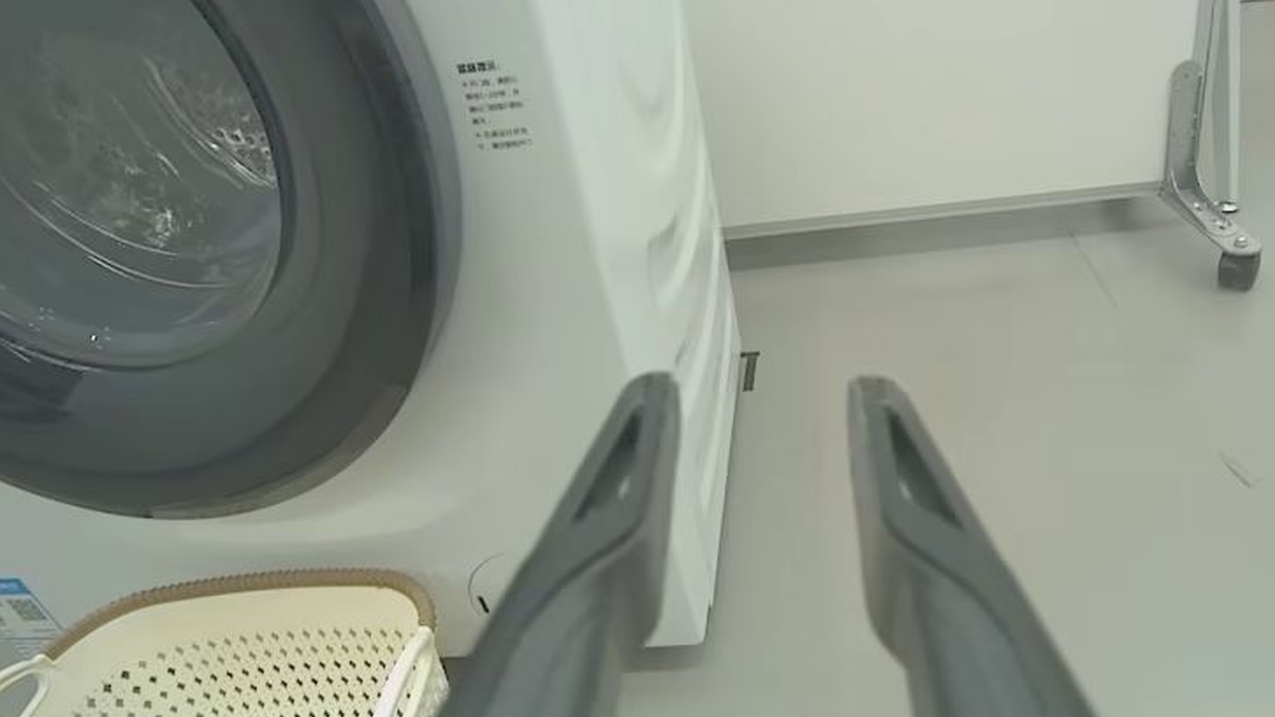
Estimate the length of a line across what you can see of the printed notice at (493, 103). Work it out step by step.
Physical size ≈ 4.5 cm
Endpoints: (486, 60), (502, 152)
Apparent size = √((502 - 486)² + (152 - 60)²) = 93 px
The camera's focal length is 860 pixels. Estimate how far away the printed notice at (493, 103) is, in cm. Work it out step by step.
Depth = focal length × physical size / apparent size = 860 × 4.5 / 93 = 41.6 cm
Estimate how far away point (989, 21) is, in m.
1.006
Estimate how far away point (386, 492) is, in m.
0.558
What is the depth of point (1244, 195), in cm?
116.8
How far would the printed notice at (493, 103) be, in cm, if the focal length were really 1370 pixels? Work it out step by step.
Depth = focal length × physical size / apparent size = 1370 × 4.5 / 93 = 66.3 cm
